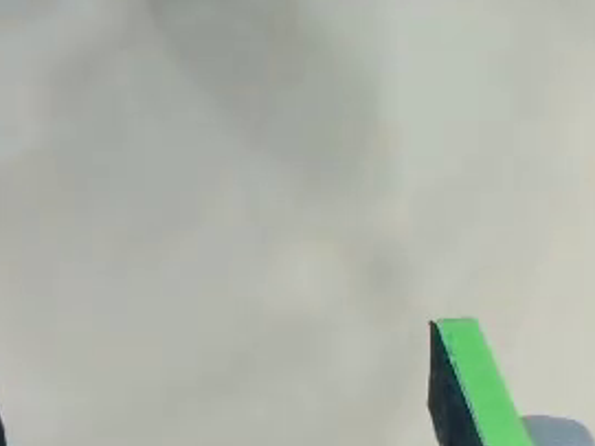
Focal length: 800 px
- the spot at pixel (490, 196) distance to camera: 30.5 centimeters
- the spot at pixel (438, 163) observed depth: 29.7 centimeters
- the spot at pixel (25, 172) observed depth: 28.0 centimeters
- depth of the spot at pixel (462, 113): 29.2 centimeters
- the spot at pixel (159, 205) depth from viewpoint: 29.0 centimeters
- distance the spot at pixel (159, 205) to the spot at pixel (462, 113): 11.8 centimeters
- Euclidean the spot at pixel (481, 170)–the spot at pixel (152, 253): 12.9 centimeters
- depth of the spot at pixel (152, 253): 29.6 centimeters
